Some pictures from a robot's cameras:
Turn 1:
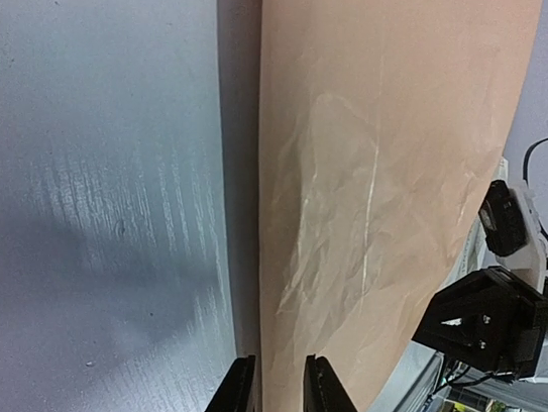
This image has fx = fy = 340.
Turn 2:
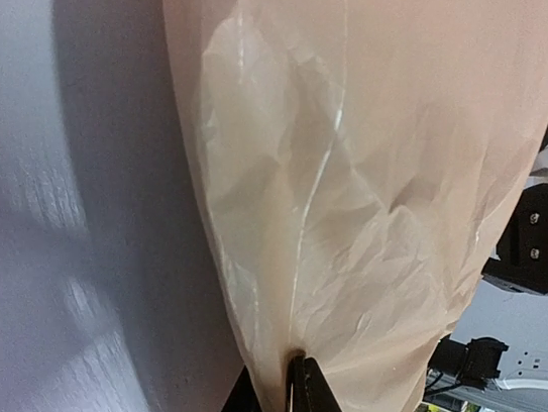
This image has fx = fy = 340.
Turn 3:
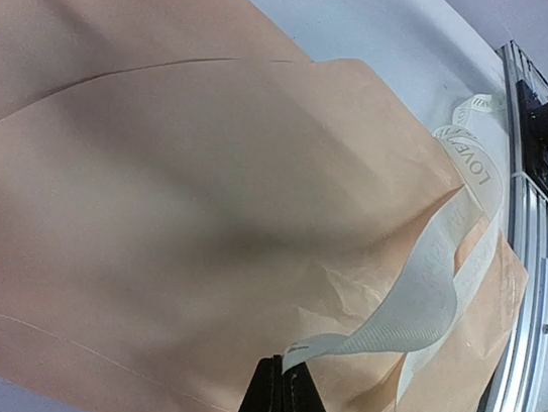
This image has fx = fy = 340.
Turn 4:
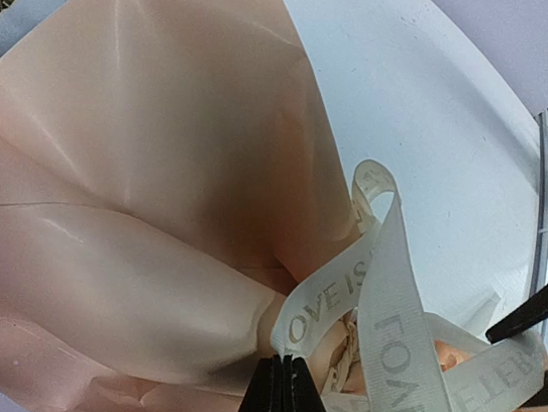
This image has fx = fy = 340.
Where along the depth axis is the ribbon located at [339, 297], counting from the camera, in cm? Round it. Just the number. 11
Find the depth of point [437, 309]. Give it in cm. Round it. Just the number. 23
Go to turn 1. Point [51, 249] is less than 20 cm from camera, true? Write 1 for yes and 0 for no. 1
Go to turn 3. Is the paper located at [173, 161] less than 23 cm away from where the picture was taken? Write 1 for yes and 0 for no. 1
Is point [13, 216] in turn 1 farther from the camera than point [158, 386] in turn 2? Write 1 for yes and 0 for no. 0
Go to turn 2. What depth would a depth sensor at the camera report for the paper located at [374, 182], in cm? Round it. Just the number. 12
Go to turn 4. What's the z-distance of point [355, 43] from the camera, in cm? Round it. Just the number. 30
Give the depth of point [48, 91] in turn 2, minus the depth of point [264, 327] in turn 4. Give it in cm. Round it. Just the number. -3
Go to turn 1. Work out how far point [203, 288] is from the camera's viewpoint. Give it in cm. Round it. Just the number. 11
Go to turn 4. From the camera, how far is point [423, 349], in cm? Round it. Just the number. 8
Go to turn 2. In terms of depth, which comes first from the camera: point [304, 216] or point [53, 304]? point [53, 304]
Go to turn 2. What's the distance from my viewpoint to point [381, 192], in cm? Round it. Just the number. 12
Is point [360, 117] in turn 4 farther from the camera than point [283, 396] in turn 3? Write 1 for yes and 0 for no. 1
